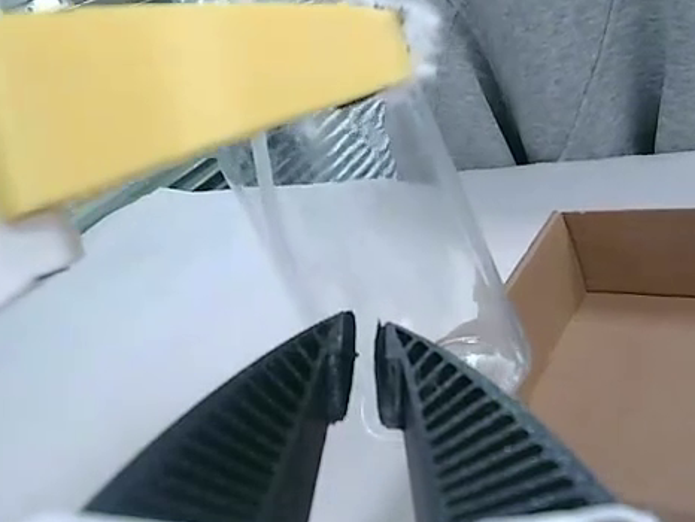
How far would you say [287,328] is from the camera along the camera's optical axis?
460 millimetres

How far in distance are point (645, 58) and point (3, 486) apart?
0.474 m

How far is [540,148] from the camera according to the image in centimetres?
50.3

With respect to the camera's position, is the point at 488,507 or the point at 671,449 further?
the point at 671,449

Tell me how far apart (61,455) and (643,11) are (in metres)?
0.444

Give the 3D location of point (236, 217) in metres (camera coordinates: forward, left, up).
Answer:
(0.676, 0.110, 0.044)

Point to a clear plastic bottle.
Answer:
[357, 194]

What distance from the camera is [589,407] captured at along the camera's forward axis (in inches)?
11.88

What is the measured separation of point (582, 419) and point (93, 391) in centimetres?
33.9

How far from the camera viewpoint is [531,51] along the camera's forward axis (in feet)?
1.473

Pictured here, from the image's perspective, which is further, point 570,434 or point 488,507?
point 570,434

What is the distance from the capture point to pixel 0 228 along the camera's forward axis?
76 mm

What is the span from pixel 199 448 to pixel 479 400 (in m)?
0.041

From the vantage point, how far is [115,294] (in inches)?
24.47

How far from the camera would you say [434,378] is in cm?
11.1

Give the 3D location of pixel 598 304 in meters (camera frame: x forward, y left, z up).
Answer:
(0.353, -0.134, -0.024)

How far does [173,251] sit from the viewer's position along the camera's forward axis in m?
0.661

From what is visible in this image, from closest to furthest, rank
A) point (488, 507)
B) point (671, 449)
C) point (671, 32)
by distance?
point (488, 507) < point (671, 449) < point (671, 32)
